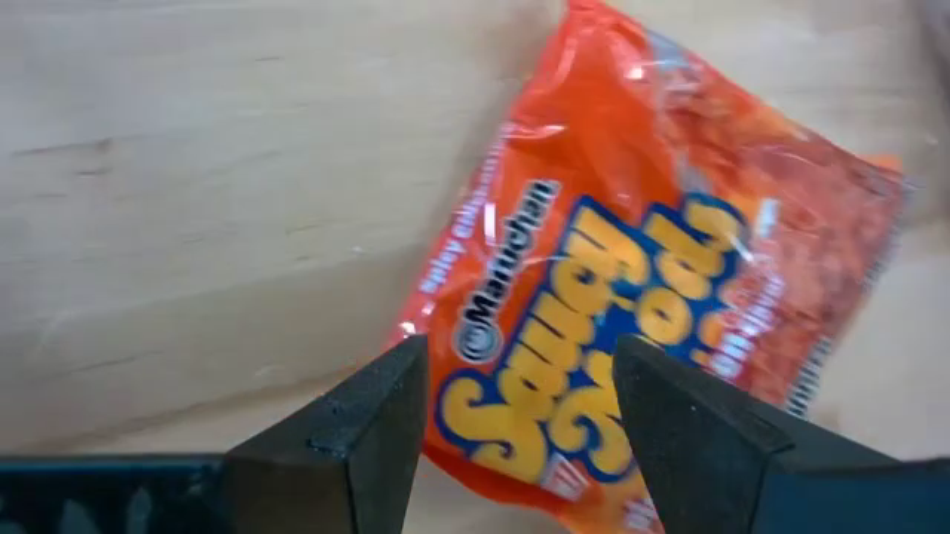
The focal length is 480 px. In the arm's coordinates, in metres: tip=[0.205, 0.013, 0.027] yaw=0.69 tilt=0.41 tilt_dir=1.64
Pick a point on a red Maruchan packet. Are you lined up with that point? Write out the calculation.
Red Maruchan packet: at (668, 220)
Spot straight below the gripper: (510, 348)
Offset right in the image ≈ 0.042 m
Offset up in the image ≈ 0.032 m
Image right, in the arm's axes = (cos(yaw), sin(yaw)) = (cos(0.69), sin(0.69)) = (0.771, 0.637)
Image up, in the arm's axes = (-sin(yaw), cos(yaw)) = (-0.637, 0.771)
Move = offset right × image right + offset up × image up = 0.042 × (0.771, 0.637) + 0.032 × (-0.637, 0.771) = (0.012, 0.051) m
Goal = tip + move = (0.205, 0.013) + (0.012, 0.051) = (0.217, 0.064) m
Distance to move = √(0.012² + 0.051²) = 0.052 m
Lined up (within 0.02 m)? 0.052 ≥ 0.02, so no
